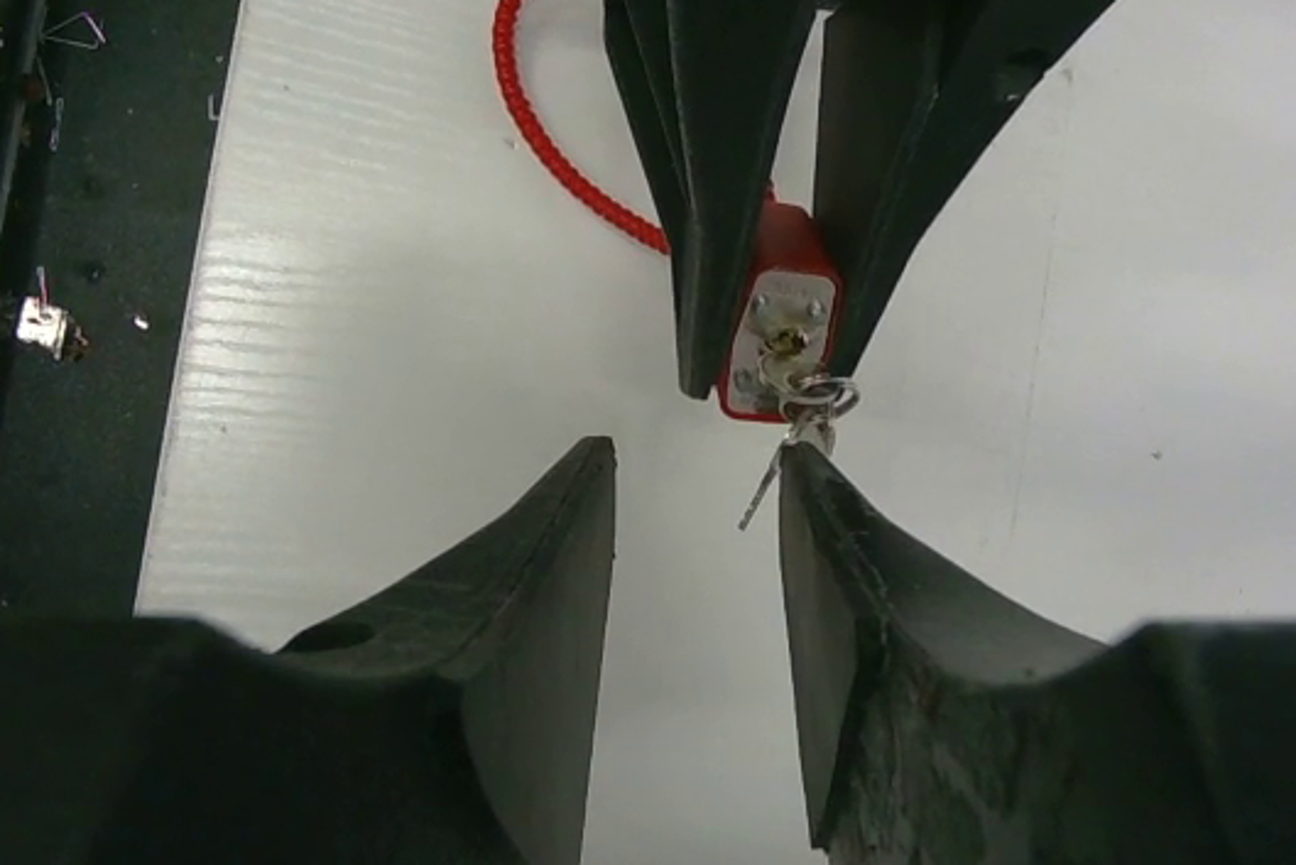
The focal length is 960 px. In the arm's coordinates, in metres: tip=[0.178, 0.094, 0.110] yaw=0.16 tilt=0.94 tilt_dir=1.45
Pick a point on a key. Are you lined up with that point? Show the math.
Key: at (802, 388)
Spot straight below the gripper: (554, 424)
Gap right in the picture: about 0.025 m
Gap up in the picture: about 0.011 m
Picture right, in the arm's axes = (cos(yaw), sin(yaw)) = (cos(0.16), sin(0.16)) = (0.987, 0.159)
Picture up, in the arm's axes = (-sin(yaw), cos(yaw)) = (-0.159, 0.987)
Move = gap right * picture right + gap up * picture up = 0.025 * (0.987, 0.159) + 0.011 * (-0.159, 0.987) = (0.023, 0.015) m
Goal = tip + move = (0.178, 0.094) + (0.023, 0.015) = (0.201, 0.109) m
Distance to move = sqrt(0.023^2 + 0.015^2) = 0.027 m
Lined up (within 0.02 m)? 0.027 >= 0.02, so no
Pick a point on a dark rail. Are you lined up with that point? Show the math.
Dark rail: at (15, 106)
Spot straight below the gripper: (554, 424)
Gap right in the picture: about -0.124 m
Gap up in the picture: about 0.075 m
Picture right, in the arm's axes = (cos(yaw), sin(yaw)) = (cos(0.16), sin(0.16)) = (0.987, 0.159)
Picture up, in the arm's axes = (-sin(yaw), cos(yaw)) = (-0.159, 0.987)
Move = gap right * picture right + gap up * picture up = -0.124 * (0.987, 0.159) + 0.075 * (-0.159, 0.987) = (-0.134, 0.054) m
Goal = tip + move = (0.178, 0.094) + (-0.134, 0.054) = (0.044, 0.148) m
Distance to move = sqrt((-0.134)^2 + 0.054^2) = 0.144 m
Lined up (within 0.02 m)? 0.144 >= 0.02, so no
